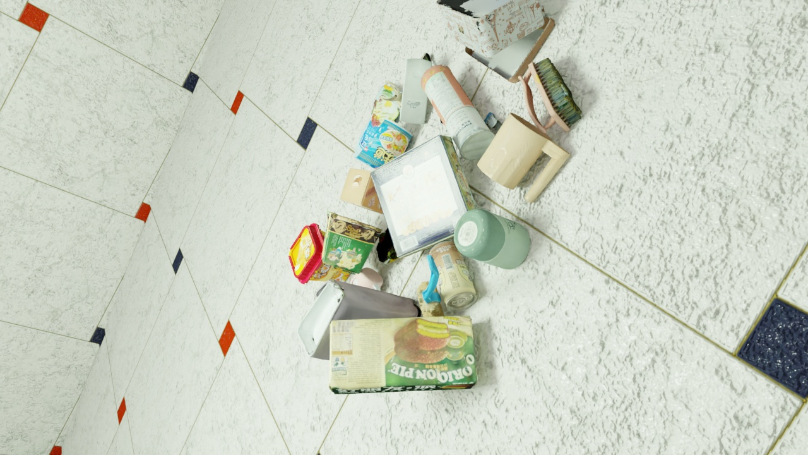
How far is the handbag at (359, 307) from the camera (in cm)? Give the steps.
Opposite edges: (307, 353), (416, 301)
Actual span ≈ 22.6 cm
Span in the image = √((416 − 307)² + (353 − 301)²) = 121 px
Focal length ≈ 580 px
Depth = focal length × actual span / span in the image = 580 × 22.6 / 121 = 108.3 cm
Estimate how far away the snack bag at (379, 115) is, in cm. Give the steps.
Opposite edges: (388, 81), (358, 158)
Actual span ≈ 19.5 cm
Span in the image = √((388 − 358)² + (158 − 81)²) = 83 px
Depth = focal length × actual span / span in the image = 580 × 19.5 / 83 = 136.3 cm
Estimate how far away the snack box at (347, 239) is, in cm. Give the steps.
Opposite edges: (327, 221), (378, 238)
Actual span ≈ 11.3 cm
Span in the image = √((378 − 327)² + (238 − 221)²) = 54 px
Depth = focal length × actual span / span in the image = 580 × 11.3 / 54 = 121.4 cm
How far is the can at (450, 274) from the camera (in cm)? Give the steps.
Opposite edges: (443, 241), (462, 309)
Actual span ≈ 12.7 cm
Span in the image = √((462 − 443)² + (309 − 241)²) = 71 px
Depth = focal length × actual span / span in the image = 580 × 12.7 / 71 = 103.7 cm
